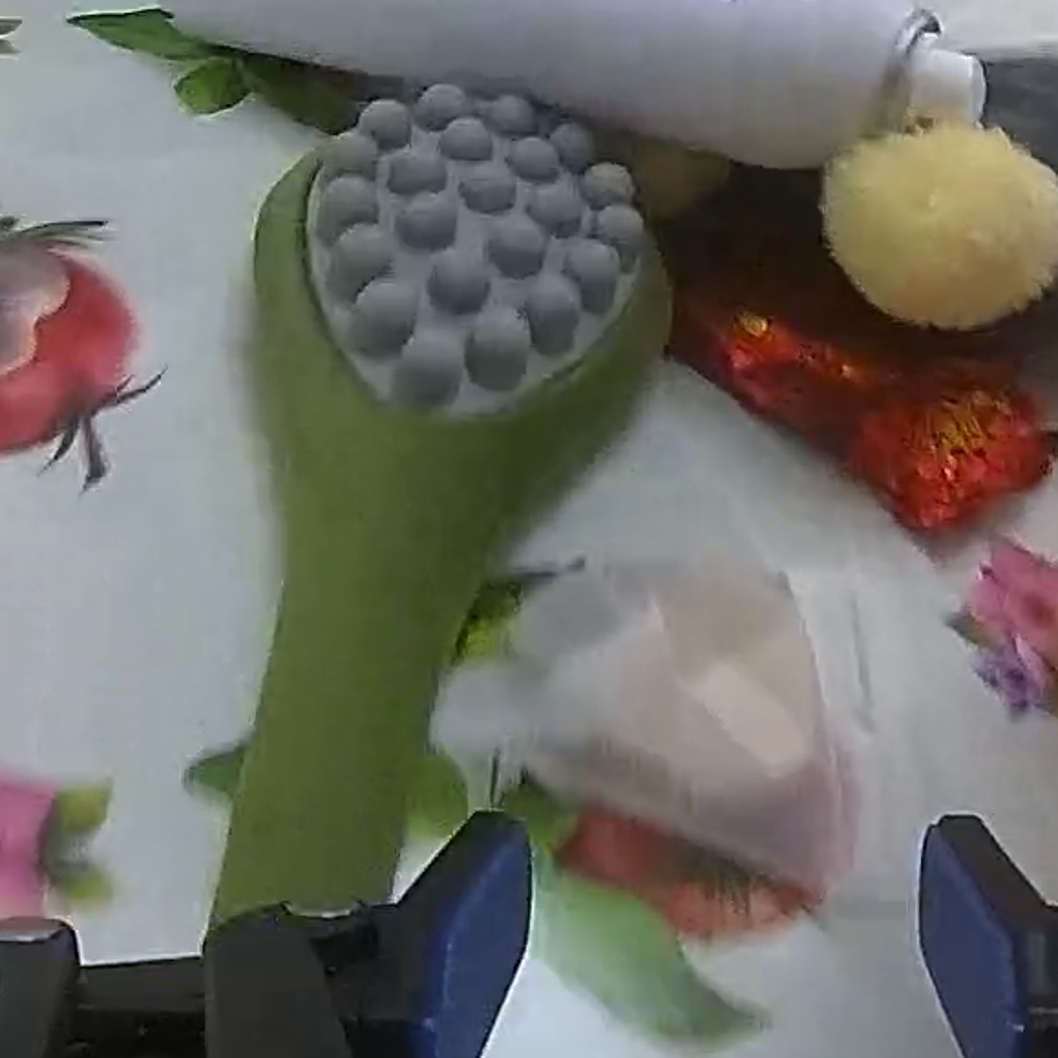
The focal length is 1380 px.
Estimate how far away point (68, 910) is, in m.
0.225
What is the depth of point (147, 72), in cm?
36.9
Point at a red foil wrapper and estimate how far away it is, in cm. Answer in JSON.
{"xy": [938, 424], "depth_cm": 34.4}
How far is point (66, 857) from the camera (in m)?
0.231
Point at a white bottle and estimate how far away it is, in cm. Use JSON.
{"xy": [766, 44], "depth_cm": 30.1}
